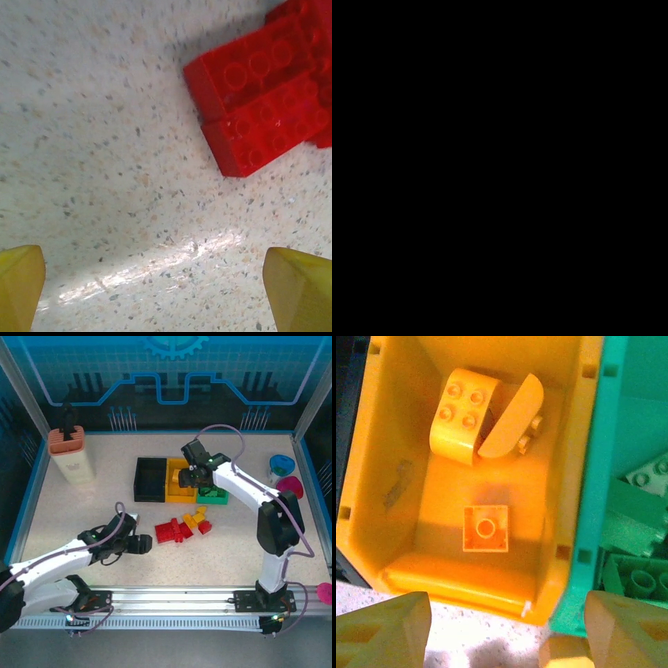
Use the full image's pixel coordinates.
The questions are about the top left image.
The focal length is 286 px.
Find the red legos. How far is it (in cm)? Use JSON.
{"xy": [266, 103], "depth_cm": 14.3}
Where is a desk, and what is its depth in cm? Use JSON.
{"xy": [61, 129], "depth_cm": 13.3}
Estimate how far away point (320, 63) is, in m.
0.150
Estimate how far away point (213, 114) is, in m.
0.144
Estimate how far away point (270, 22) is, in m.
0.166
